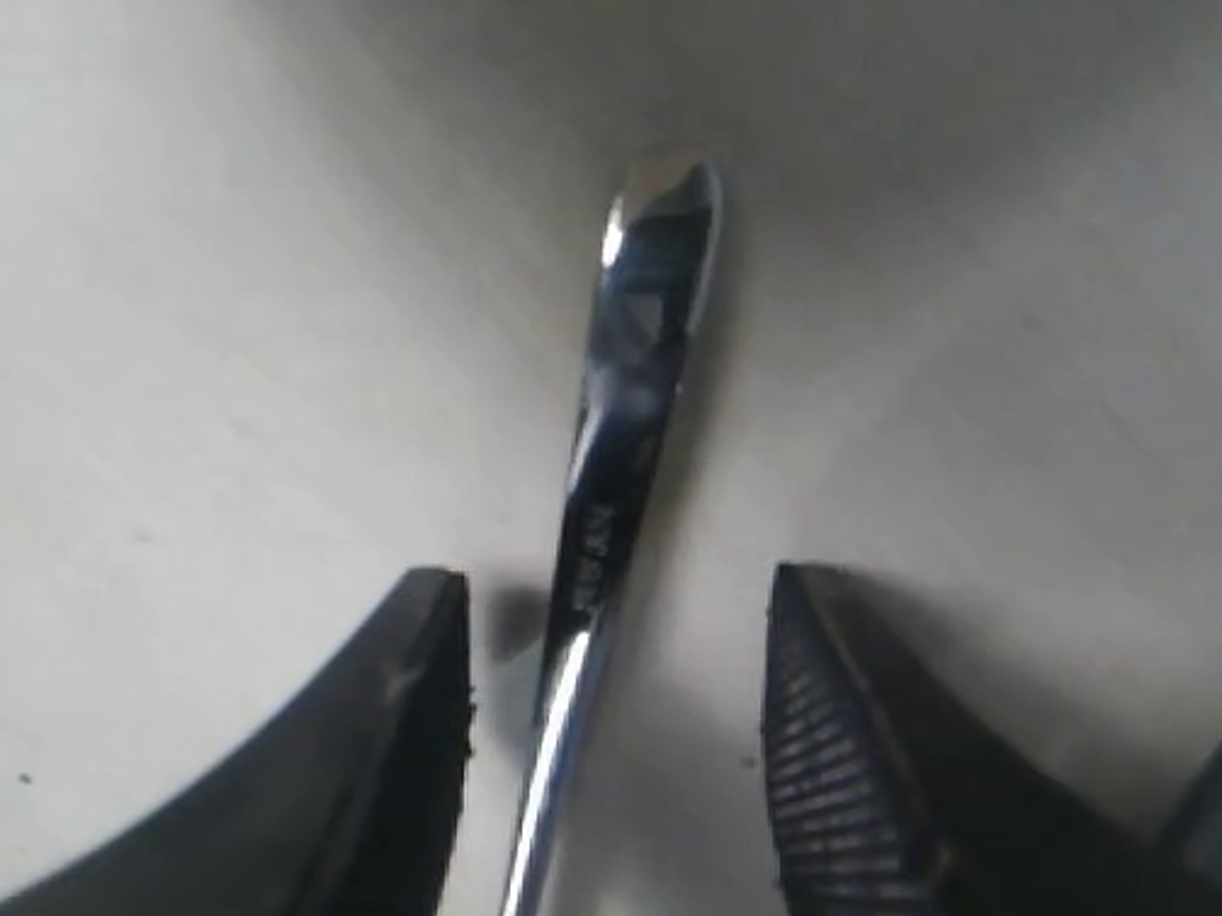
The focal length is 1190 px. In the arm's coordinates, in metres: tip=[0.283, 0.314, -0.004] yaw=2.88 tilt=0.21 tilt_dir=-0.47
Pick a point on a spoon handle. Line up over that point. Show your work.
Spoon handle: at (625, 397)
Going straight down, the gripper lands at: (625, 641)
Error right in the image ≈ -0.001 m
Error up in the image ≈ 0.027 m
Image right, in the arm's axes = (cos(yaw), sin(yaw)) = (cos(2.88), sin(2.88)) = (-0.966, 0.259)
Image up, in the arm's axes = (-sin(yaw), cos(yaw)) = (-0.259, -0.966)
Move = error right × image right + error up × image up = -0.001 × (-0.966, 0.259) + 0.027 × (-0.259, -0.966) = (-0.006, -0.026) m
New position = tip + move = (0.283, 0.314) + (-0.006, -0.026) = (0.277, 0.288) m
Length of the move = √((-0.006)² + (-0.026)²) = 0.027 m
Already lined up (within 0.02 m)? 0.027 ≥ 0.02, so no
